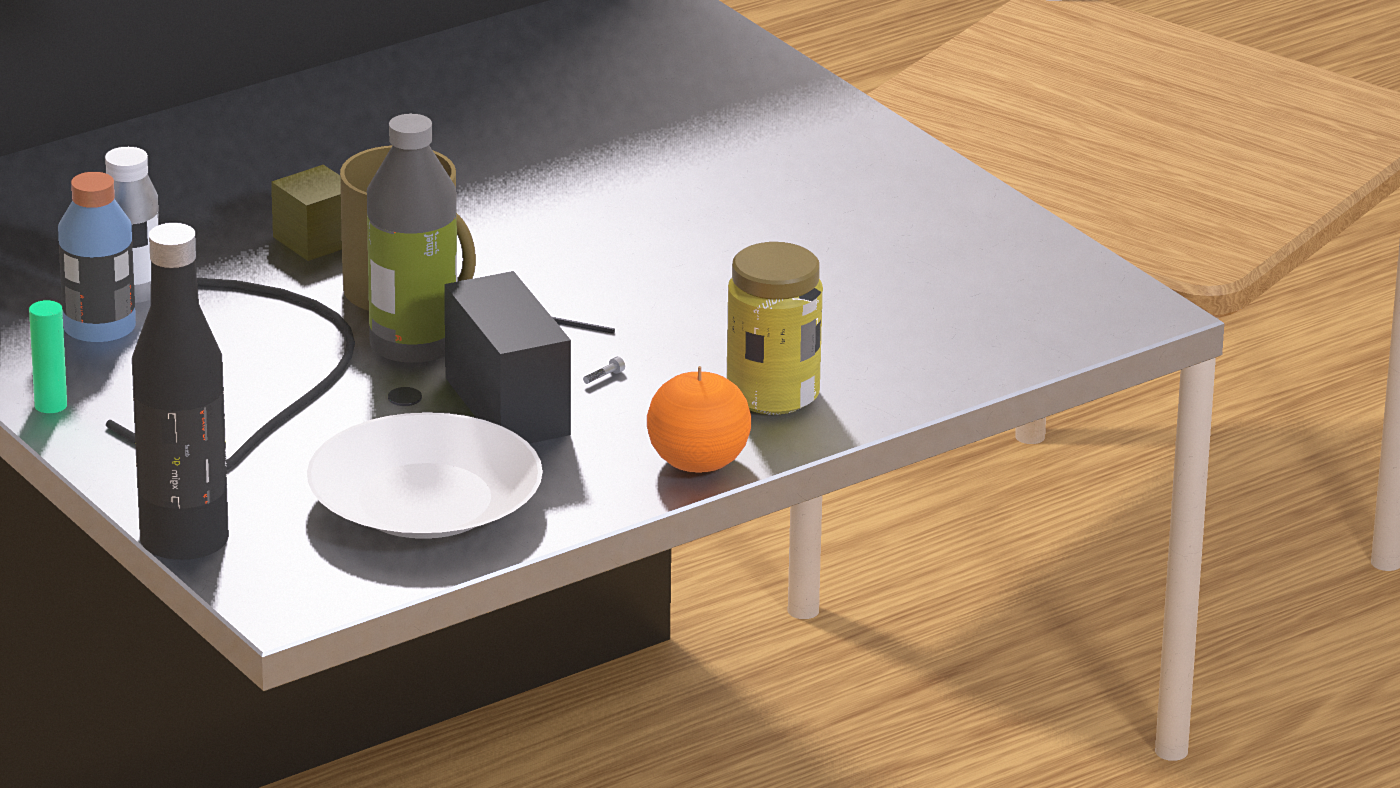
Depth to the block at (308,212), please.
3.93 m
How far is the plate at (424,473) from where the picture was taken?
3.68 m
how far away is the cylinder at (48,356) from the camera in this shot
3.73 m
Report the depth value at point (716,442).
3.66 m
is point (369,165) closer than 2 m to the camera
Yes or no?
no
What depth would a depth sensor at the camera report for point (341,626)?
3.52 m
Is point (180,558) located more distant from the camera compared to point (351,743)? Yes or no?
no
